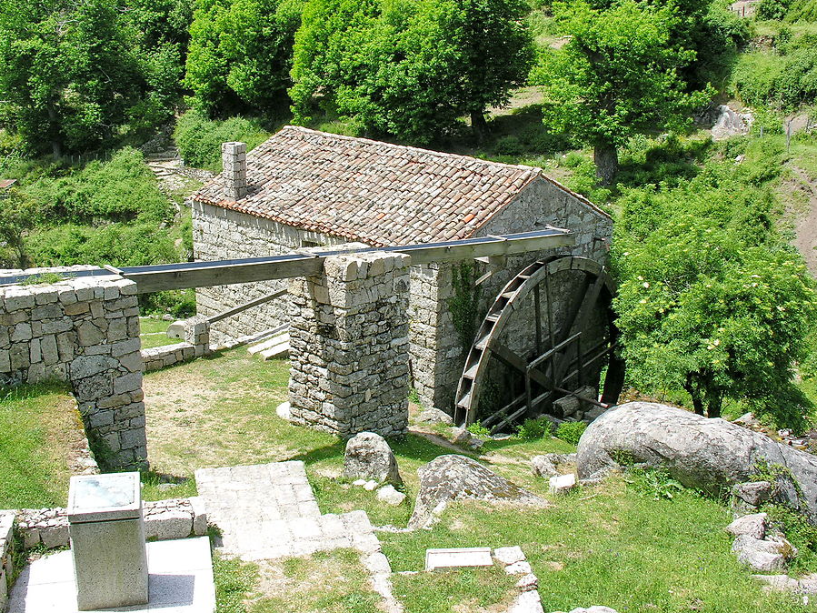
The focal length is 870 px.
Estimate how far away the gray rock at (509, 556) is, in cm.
779.7
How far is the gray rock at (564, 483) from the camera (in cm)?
1035.2
